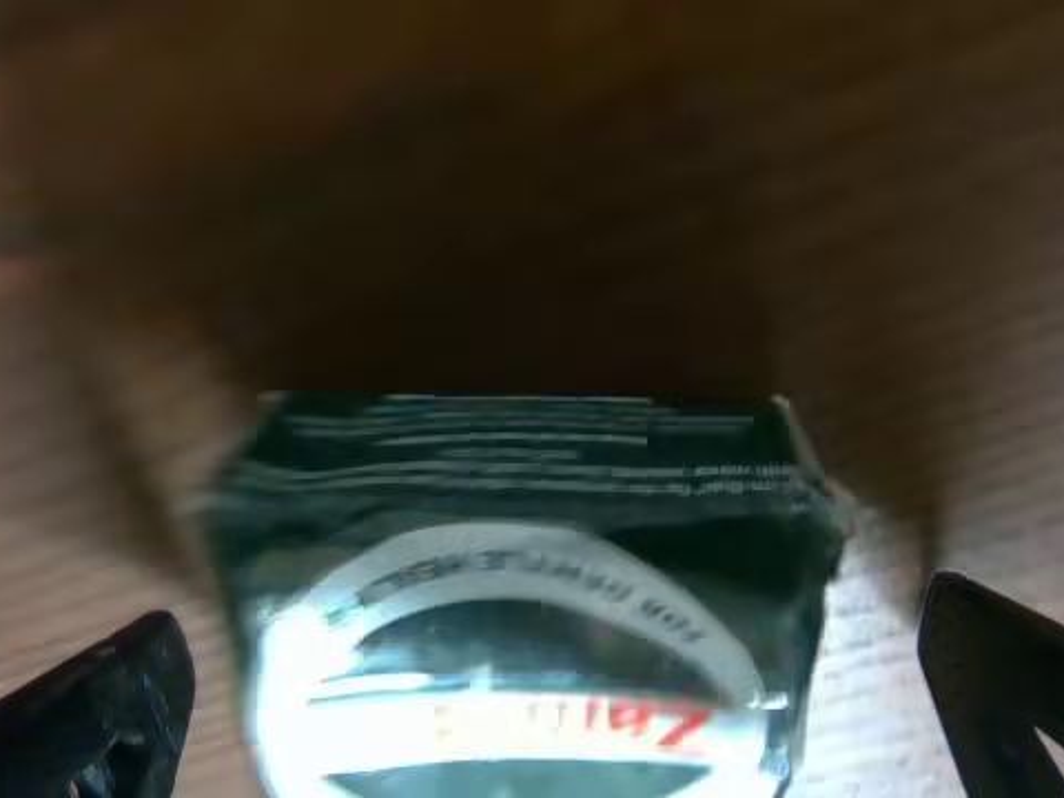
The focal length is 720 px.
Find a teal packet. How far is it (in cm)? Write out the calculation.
Location: (524, 568)
Endpoints: (224, 595), (823, 595)
Apparent size = 823 - 224 = 599 px
Physical size ~ 5.8 cm
Distance = focal length * physical size / apparent size = 720 * 5.8 / 599 = 7.0 cm
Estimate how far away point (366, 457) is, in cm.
7.3
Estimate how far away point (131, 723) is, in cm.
8.2
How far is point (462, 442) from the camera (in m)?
0.075
